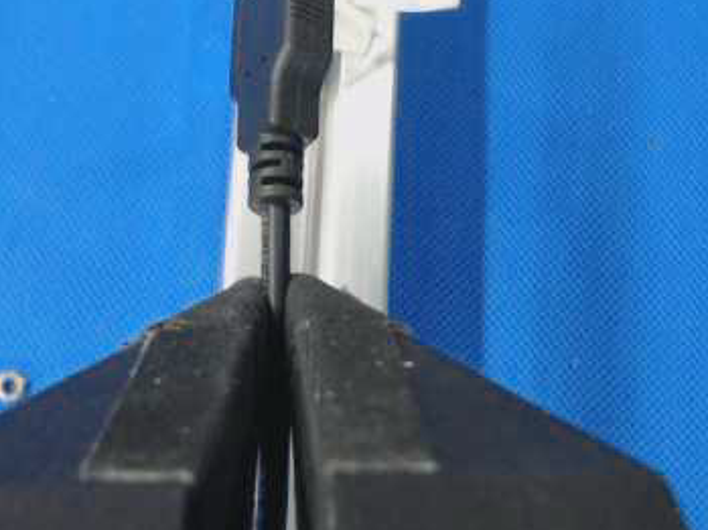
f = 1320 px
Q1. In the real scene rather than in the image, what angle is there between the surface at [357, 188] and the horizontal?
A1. 5 degrees

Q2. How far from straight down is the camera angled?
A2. 21 degrees

